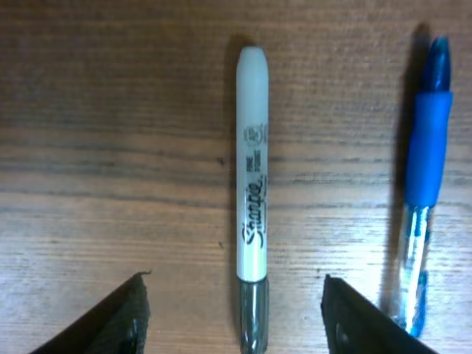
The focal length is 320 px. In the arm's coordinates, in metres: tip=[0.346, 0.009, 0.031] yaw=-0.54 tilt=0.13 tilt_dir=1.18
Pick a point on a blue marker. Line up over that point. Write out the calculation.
Blue marker: pixel (433, 101)
Spot straight below the gripper: (238, 242)
Gap right in the image ~ 0.065 m
Gap up in the image ~ 0.054 m
Image right, in the arm's axes = (cos(yaw), sin(yaw)) = (cos(-0.54), sin(-0.54)) = (0.858, -0.514)
Image up, in the arm's axes = (-sin(yaw), cos(yaw)) = (0.514, 0.858)
Move = gap right * image right + gap up * image up = 0.065 * (0.858, -0.514) + 0.054 * (0.514, 0.858) = (0.084, 0.013) m
Target = tip + move = (0.346, 0.009) + (0.084, 0.013) = (0.430, 0.022) m
Length of the move = sqrt(0.084**2 + 0.013**2) = 0.085 m
Lined up before the move (within 0.02 m)? 0.085 >= 0.02, so no
